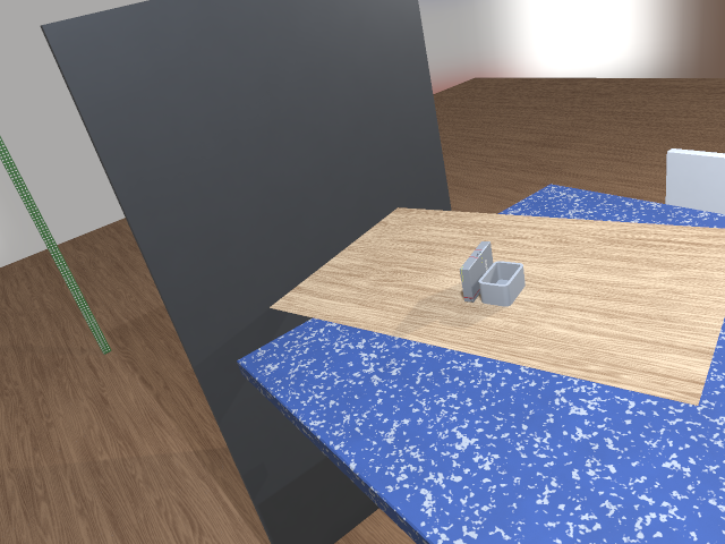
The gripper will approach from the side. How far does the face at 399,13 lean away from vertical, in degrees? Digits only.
0

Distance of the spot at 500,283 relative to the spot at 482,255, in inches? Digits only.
2

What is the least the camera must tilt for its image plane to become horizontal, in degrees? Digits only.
63

